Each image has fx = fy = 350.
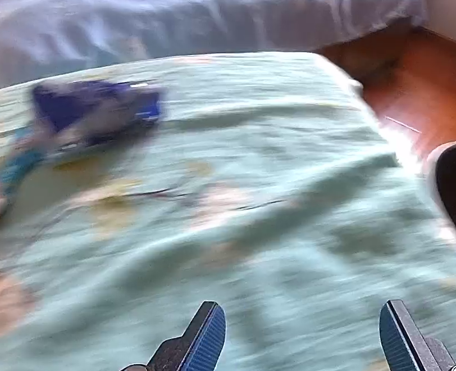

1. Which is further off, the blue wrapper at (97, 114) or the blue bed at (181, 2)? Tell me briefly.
The farther one is the blue bed.
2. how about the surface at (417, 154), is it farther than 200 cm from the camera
no
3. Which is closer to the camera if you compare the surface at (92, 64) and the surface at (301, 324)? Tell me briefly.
The surface at (301, 324), I think.
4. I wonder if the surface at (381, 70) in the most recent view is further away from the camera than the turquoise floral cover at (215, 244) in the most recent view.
yes
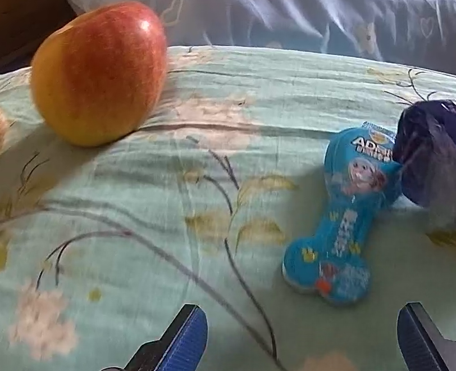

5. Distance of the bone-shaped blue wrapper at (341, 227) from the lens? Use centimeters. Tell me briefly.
Its depth is about 14.2 cm.
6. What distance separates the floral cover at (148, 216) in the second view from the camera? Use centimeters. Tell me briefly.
It's roughly 16.7 cm from the lens.
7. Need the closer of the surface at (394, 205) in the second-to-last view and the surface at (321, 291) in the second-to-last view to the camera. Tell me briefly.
The surface at (321, 291) in the second-to-last view is closer.
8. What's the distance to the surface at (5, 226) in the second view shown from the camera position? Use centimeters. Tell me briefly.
17.4 cm or so.
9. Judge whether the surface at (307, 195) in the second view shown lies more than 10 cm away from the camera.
yes
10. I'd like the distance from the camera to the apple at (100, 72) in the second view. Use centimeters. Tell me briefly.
Somewhere near 17.0 cm.
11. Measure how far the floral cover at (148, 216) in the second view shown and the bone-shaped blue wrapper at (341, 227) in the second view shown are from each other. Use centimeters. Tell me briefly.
Approximately 9.1 cm.
